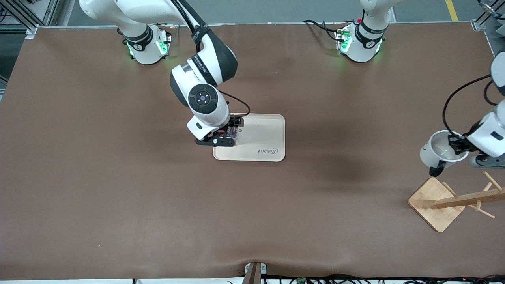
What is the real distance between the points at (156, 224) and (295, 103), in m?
0.784
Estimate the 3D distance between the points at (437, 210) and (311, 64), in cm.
81.7
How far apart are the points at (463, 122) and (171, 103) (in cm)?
131.3
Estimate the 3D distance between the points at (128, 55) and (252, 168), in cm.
84.5
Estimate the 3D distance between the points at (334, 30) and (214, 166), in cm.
88.5
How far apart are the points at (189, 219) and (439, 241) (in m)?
0.955
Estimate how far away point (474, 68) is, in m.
1.252
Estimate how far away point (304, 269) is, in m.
0.940
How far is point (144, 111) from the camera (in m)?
1.199
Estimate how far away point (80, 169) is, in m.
1.104
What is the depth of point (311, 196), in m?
1.044
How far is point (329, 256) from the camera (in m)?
0.964
